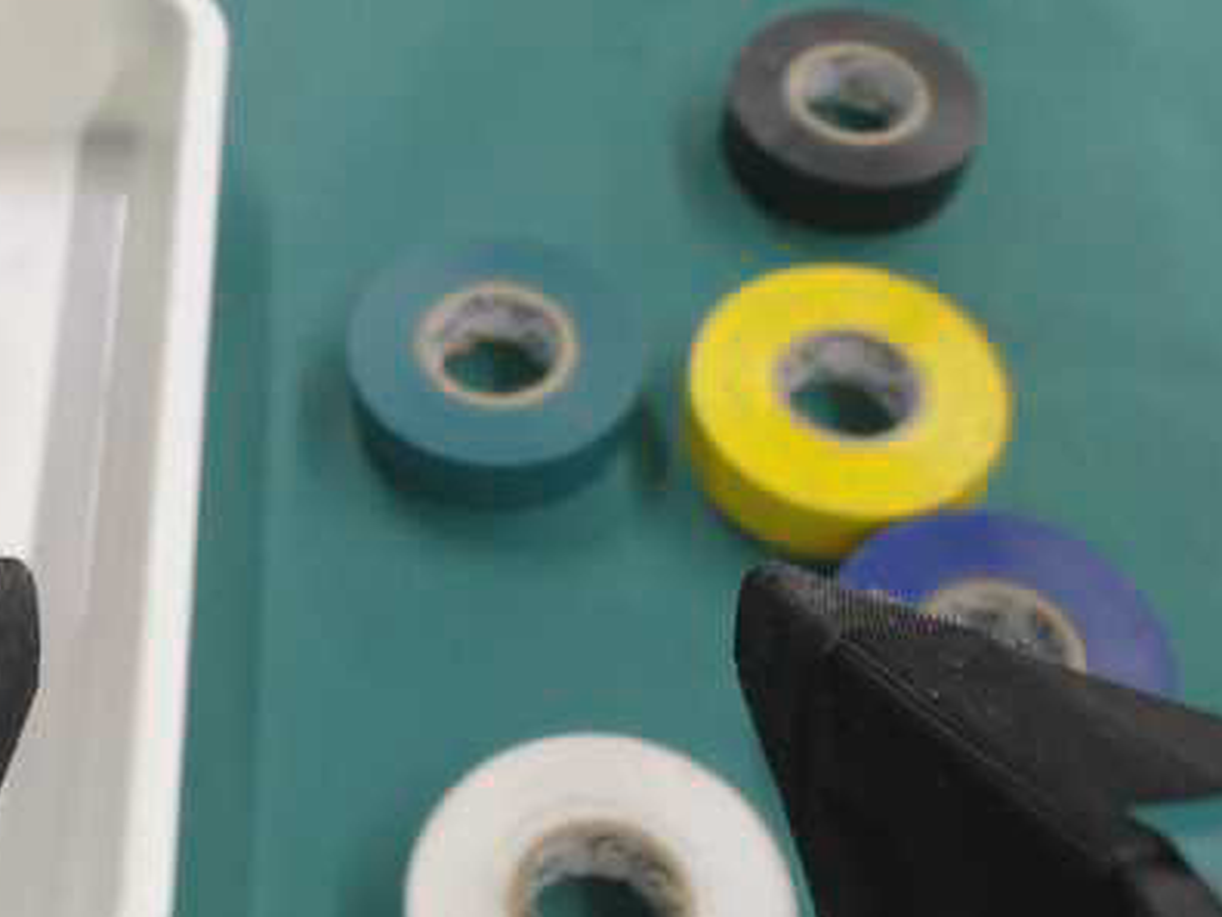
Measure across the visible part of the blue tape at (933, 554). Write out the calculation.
Actual span ≈ 6.4 cm
Edge pixels: (882, 531), (1166, 634)
Span in pixels = √((1166 − 882)² + (634 − 531)²) = 302 px
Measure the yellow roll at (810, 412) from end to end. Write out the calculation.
Actual span ≈ 7.9 cm
Edge pixels: (695, 459), (990, 340)
Span in pixels = √((990 − 695)² + (459 − 340)²) = 318 px
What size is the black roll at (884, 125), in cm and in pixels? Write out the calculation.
Actual span ≈ 6.4 cm
Edge pixels: (730, 106), (978, 137)
Span in pixels = √((978 − 730)² + (137 − 106)²) = 250 px
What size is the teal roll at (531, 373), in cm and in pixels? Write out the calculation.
Actual span ≈ 6.8 cm
Edge pixels: (350, 373), (640, 373)
Span in pixels = 640 − 350 = 290 px
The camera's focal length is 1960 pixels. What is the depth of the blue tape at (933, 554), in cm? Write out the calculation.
Distance from the camera = focal length × actual span ÷ span in pixels = 1960 × 6.4 ÷ 302 = 41.5 cm
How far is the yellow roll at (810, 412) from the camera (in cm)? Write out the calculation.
Distance from the camera = focal length × actual span ÷ span in pixels = 1960 × 7.9 ÷ 318 = 48.7 cm
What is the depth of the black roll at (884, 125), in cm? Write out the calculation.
Distance from the camera = focal length × actual span ÷ span in pixels = 1960 × 6.4 ÷ 250 = 50.2 cm
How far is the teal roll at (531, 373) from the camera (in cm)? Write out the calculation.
Distance from the camera = focal length × actual span ÷ span in pixels = 1960 × 6.8 ÷ 290 = 46.0 cm
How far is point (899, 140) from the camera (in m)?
0.508
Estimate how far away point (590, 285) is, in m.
0.478
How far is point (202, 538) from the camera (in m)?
0.460
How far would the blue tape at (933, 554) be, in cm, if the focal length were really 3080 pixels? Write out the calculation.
Distance from the camera = focal length × actual span ÷ span in pixels = 3080 × 6.4 ÷ 302 = 65.3 cm
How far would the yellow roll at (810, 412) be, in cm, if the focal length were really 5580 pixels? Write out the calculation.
Distance from the camera = focal length × actual span ÷ span in pixels = 5580 × 7.9 ÷ 318 = 138.6 cm
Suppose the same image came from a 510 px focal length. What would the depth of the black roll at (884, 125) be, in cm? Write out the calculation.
Distance from the camera = focal length × actual span ÷ span in pixels = 510 × 6.4 ÷ 250 = 13.1 cm
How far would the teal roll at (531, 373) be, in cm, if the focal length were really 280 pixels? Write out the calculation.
Distance from the camera = focal length × actual span ÷ span in pixels = 280 × 6.8 ÷ 290 = 6.6 cm
